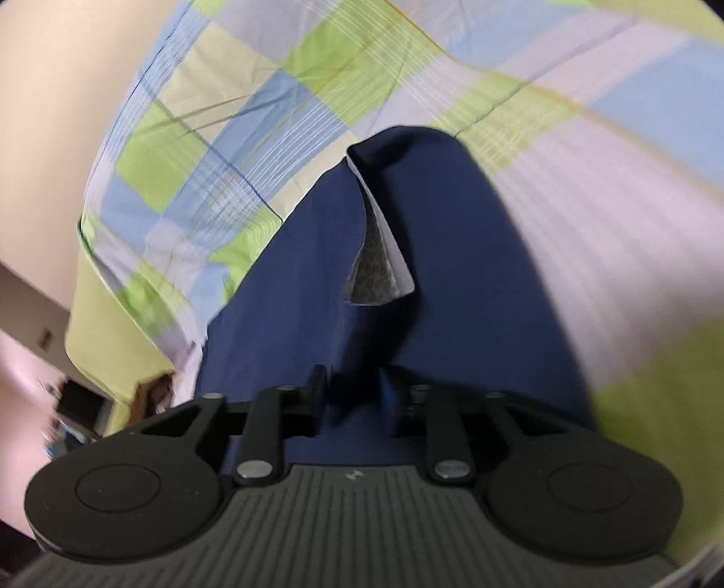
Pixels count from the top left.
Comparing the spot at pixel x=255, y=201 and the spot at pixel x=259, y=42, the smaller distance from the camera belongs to the spot at pixel x=259, y=42.
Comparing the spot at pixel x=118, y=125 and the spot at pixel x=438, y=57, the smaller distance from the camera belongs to the spot at pixel x=438, y=57.
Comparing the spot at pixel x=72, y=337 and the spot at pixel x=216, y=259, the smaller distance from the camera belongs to the spot at pixel x=216, y=259.
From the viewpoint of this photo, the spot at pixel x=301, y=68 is 16 inches away.
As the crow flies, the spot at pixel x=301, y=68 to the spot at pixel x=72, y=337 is 49 inches.
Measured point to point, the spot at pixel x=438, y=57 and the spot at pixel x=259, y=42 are 10 inches apart.
